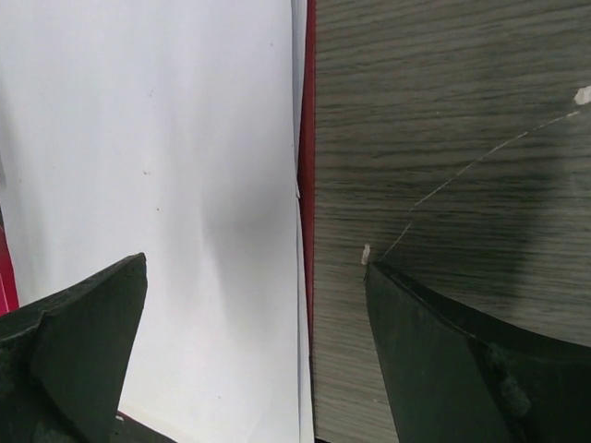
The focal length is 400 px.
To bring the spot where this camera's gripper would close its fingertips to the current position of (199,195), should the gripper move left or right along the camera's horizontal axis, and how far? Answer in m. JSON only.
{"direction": "left", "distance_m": 0.028}

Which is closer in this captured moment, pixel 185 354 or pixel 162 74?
pixel 162 74

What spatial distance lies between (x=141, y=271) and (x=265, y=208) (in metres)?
0.055

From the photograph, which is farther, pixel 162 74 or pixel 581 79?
pixel 162 74

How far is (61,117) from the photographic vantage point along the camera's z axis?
0.202 meters

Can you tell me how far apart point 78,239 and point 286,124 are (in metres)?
0.152

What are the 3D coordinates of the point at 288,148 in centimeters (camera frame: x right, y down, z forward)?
(-0.3, -2.8, 15.3)

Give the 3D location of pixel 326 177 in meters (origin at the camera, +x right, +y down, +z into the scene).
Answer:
(0.011, -0.016, 0.150)

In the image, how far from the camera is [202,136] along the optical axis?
0.549 feet

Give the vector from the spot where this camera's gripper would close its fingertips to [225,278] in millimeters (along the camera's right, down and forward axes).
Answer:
(-17, 9, 35)

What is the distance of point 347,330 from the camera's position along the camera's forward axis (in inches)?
6.49

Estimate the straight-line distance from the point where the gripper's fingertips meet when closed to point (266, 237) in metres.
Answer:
0.023

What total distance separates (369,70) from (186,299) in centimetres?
13.6

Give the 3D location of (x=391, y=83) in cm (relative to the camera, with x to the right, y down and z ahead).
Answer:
(3.0, -4.5, 13.2)

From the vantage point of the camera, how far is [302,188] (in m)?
0.156

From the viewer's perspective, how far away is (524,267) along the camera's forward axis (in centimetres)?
13.1

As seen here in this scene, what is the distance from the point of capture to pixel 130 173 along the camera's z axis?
191 millimetres

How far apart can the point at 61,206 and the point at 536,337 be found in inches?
9.25

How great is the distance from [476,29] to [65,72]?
185mm

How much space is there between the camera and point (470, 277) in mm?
139

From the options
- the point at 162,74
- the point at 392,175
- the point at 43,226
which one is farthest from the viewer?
the point at 43,226

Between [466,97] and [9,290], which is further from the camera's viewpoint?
[9,290]

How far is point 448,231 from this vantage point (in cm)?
13.7

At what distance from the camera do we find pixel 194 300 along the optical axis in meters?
0.197

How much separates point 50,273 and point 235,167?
0.168 m

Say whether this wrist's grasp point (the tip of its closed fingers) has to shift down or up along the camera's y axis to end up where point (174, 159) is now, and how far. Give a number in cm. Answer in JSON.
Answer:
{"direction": "up", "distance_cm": 4.6}

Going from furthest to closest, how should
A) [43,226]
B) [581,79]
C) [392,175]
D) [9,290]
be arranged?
[9,290] → [43,226] → [392,175] → [581,79]
